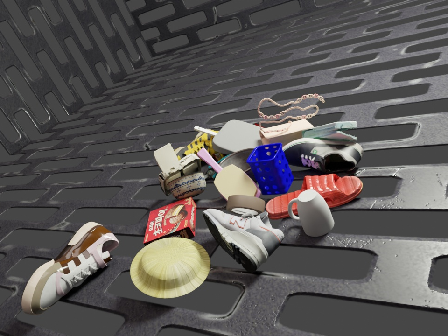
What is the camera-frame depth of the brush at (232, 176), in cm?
117.2
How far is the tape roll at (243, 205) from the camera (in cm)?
106.0
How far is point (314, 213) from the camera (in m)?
0.933
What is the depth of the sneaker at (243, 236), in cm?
101.2
